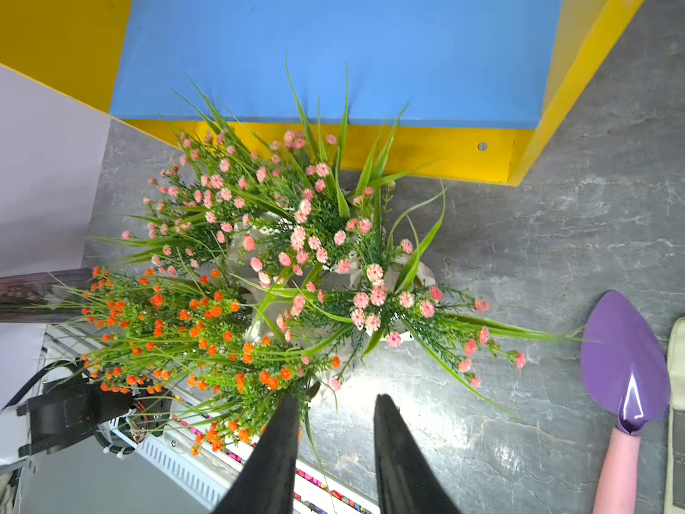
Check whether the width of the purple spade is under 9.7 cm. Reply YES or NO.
YES.
